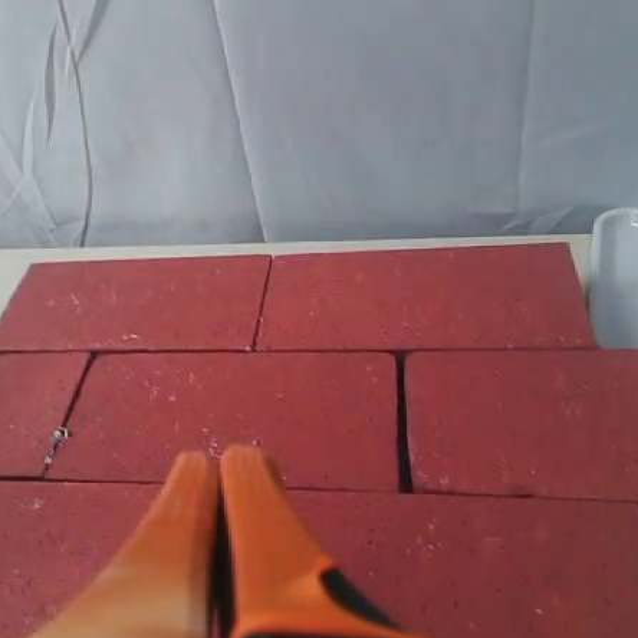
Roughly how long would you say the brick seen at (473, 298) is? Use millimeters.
around 234 mm
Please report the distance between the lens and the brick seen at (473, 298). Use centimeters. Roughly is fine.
around 54 cm
